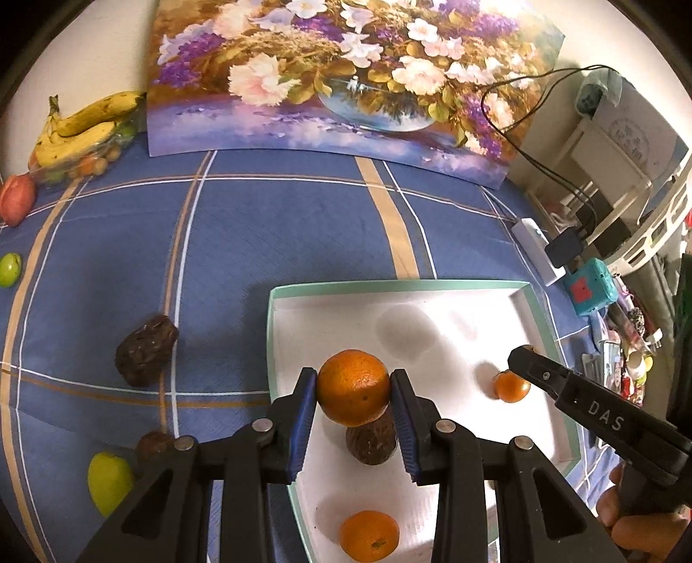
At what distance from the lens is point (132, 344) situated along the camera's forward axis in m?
0.128

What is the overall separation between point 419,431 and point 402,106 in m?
0.372

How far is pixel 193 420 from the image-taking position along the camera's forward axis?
14.4cm

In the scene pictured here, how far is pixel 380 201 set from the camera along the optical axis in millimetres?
287

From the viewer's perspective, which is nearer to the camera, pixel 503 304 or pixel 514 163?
pixel 503 304

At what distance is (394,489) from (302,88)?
41.1 cm

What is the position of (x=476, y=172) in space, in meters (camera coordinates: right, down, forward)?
(0.221, -0.231, 0.383)

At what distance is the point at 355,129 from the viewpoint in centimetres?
29.8

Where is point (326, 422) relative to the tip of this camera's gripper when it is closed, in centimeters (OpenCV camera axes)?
(-1.5, 4.6, 3.8)

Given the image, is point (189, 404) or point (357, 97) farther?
point (357, 97)

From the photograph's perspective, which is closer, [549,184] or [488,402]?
[488,402]

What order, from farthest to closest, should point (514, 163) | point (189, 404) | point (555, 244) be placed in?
point (514, 163), point (555, 244), point (189, 404)

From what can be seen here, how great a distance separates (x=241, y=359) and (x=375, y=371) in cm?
11.0

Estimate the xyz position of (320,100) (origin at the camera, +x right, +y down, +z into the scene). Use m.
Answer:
(-0.036, -0.252, 0.256)

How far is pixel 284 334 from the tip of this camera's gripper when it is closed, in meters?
0.076

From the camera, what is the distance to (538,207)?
489 millimetres

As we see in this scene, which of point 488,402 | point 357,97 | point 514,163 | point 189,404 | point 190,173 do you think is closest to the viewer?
point 189,404

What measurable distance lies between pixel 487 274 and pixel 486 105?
274 mm

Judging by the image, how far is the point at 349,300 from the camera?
0.209 meters

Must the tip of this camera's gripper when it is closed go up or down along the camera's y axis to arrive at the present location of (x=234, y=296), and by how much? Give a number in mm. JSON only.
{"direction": "up", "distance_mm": 41}

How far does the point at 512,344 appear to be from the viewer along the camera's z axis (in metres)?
0.251

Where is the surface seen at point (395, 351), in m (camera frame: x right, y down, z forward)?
(0.037, 0.037, 0.209)

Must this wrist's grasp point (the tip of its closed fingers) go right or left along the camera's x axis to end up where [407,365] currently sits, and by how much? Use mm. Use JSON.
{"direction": "right", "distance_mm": 46}

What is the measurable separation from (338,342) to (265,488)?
147 millimetres

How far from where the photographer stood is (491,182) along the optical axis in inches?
15.87

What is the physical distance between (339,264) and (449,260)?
0.127 metres

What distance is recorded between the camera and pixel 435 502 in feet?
0.512
